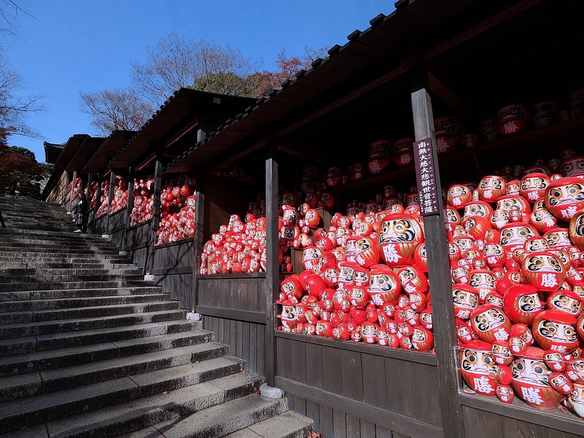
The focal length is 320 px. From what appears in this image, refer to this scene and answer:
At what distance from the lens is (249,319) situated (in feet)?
18.3

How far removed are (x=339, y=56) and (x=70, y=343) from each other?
581 centimetres

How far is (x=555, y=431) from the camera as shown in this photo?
2355 millimetres

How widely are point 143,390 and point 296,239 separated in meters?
3.30

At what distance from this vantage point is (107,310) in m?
6.35

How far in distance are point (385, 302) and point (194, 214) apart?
5.48m

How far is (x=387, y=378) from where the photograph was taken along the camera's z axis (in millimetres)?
3467

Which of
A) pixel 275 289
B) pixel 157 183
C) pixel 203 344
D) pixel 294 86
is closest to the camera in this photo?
pixel 294 86

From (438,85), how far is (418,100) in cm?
73

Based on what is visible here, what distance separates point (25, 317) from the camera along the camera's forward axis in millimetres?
5457

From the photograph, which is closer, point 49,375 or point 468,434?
point 468,434

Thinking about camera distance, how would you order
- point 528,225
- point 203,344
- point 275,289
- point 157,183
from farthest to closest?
point 157,183
point 203,344
point 275,289
point 528,225

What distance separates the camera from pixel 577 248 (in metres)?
3.01

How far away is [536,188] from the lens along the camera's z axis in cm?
371

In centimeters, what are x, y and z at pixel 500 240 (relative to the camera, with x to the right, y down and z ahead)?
(235, 25, 357)

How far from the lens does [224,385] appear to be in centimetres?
491

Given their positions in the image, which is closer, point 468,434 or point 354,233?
point 468,434

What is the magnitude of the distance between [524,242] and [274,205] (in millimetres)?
3439

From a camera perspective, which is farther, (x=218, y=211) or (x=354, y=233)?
(x=218, y=211)

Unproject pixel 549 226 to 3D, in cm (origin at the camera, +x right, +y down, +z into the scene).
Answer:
(277, 8, 340)

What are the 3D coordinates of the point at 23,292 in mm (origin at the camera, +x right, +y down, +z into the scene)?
(-5149, 1414, 6066)

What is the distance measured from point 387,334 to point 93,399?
3738 mm

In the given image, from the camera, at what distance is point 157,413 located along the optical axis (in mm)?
4008
